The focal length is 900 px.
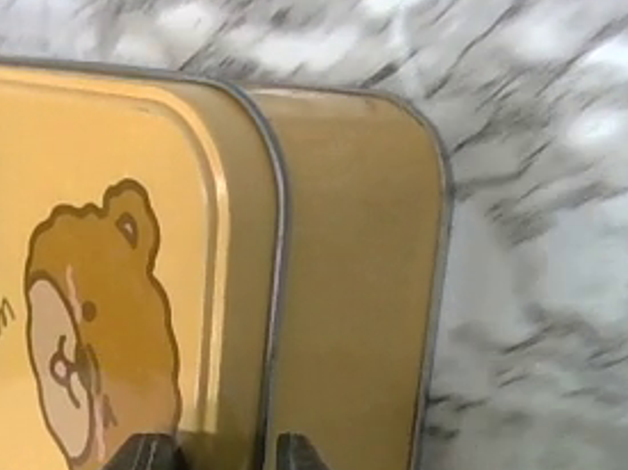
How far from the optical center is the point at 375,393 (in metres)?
0.170

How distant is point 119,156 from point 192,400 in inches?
1.66

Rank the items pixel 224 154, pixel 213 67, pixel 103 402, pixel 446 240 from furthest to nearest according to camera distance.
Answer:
pixel 213 67 > pixel 446 240 > pixel 103 402 > pixel 224 154

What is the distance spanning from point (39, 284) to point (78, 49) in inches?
4.26

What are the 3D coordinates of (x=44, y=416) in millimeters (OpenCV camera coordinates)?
(-54, 36, 173)

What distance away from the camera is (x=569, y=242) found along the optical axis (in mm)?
162

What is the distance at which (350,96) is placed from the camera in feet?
0.563

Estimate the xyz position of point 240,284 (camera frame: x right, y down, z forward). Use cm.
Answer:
(-1.1, 0.8, 13.8)

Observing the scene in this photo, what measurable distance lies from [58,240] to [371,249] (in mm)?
57

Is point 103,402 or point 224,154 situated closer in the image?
point 224,154

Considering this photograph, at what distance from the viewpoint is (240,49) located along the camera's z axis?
0.215 m

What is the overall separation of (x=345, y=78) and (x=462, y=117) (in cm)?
3.0

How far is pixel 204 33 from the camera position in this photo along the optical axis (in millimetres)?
222

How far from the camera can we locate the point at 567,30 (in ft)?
0.529

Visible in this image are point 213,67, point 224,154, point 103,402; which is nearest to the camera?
point 224,154

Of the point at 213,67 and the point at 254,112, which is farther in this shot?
the point at 213,67

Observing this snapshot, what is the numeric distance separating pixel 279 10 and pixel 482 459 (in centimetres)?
10.7

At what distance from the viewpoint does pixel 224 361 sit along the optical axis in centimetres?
13.8

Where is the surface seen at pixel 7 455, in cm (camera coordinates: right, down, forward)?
(-6.6, 4.7, 18.5)

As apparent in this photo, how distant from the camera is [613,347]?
6.21 inches

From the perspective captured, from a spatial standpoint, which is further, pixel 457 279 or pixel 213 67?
pixel 213 67

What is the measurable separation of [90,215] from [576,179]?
0.280ft

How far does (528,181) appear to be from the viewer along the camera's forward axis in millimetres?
167
